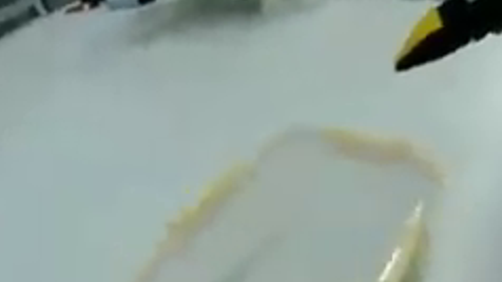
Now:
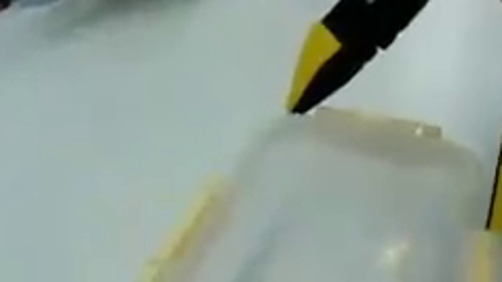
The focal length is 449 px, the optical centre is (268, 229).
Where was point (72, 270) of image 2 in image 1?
[125, 228]
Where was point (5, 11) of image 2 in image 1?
[94, 10]
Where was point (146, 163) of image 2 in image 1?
[197, 155]
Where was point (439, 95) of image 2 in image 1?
[454, 124]
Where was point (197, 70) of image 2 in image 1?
[253, 84]
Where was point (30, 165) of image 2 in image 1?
[104, 146]
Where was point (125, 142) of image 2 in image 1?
[184, 137]
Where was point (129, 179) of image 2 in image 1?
[181, 166]
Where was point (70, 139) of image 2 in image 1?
[140, 130]
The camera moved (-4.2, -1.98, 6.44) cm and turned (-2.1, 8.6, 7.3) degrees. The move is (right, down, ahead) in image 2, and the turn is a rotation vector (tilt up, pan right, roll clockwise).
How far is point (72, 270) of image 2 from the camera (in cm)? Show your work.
Match in image 1: (125, 228)
Lens distortion: too large to triangulate
Depth by eye ≈ 24.9 cm
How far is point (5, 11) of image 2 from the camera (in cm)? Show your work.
Match in image 1: (94, 10)
Lens distortion: too large to triangulate
Depth by eye ≈ 73.8 cm
